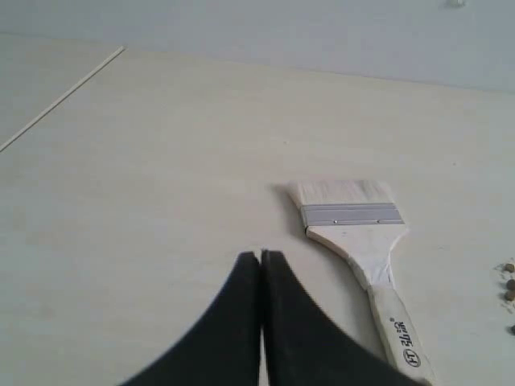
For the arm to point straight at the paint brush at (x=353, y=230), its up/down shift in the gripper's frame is 10.8 cm down.
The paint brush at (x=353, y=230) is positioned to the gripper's right.
